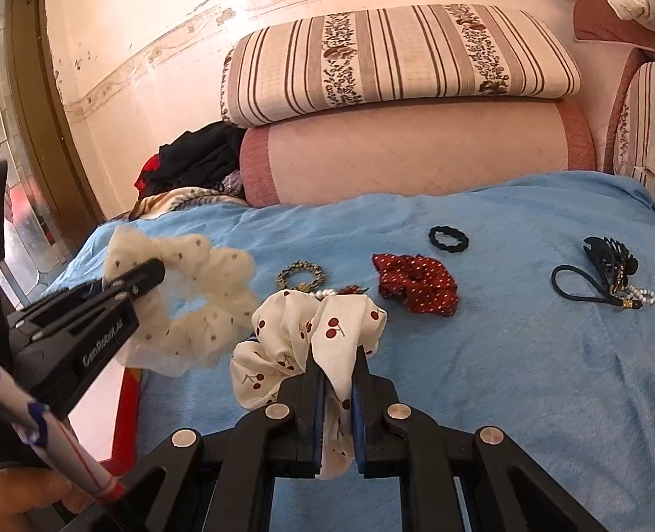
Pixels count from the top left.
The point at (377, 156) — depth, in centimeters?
About 54.4 centimeters.
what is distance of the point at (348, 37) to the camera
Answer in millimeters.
About 483 millimeters.
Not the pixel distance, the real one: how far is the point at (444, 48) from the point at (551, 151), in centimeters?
About 29.1 centimeters.
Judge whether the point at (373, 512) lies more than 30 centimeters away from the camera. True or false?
False.
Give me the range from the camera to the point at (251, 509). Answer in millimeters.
About 44 millimeters.
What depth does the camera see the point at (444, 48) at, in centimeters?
About 42.1 centimeters.
